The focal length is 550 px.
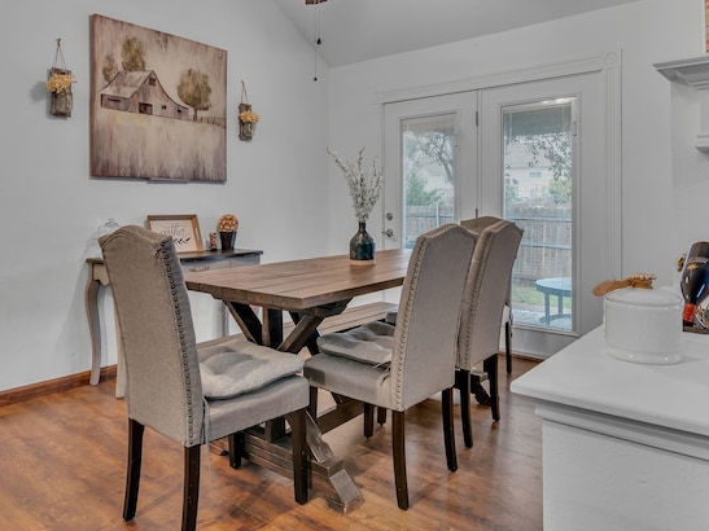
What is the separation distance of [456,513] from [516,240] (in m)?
1.29

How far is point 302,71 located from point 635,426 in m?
4.53

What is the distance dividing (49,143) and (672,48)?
3735mm

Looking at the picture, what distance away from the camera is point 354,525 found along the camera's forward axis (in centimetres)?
188

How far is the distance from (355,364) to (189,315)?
761mm

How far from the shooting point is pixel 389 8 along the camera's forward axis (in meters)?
4.15

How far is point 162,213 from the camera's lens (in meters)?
3.77

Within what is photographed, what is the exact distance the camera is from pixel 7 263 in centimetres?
308

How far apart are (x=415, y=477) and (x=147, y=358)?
1.17 m

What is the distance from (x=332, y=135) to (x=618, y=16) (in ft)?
8.14

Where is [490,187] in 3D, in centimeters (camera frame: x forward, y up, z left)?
(405, 58, -101)

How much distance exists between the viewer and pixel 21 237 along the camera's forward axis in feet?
10.3

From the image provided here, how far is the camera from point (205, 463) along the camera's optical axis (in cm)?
236

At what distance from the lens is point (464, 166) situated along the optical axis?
4.17 meters

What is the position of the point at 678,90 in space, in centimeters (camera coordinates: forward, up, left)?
(147, 47, -87)

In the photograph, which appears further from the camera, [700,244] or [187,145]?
[187,145]

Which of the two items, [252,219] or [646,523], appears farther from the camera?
[252,219]

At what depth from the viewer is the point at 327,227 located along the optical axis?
5.05m

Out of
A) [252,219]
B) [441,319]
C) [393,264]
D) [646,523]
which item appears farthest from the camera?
[252,219]

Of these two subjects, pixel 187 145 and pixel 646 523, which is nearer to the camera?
pixel 646 523

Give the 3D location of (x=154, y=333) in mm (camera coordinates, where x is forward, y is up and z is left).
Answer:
(1681, -209, 613)

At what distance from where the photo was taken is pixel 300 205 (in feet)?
15.7

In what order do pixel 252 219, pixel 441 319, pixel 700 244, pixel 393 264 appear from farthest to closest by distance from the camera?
pixel 252 219
pixel 393 264
pixel 441 319
pixel 700 244
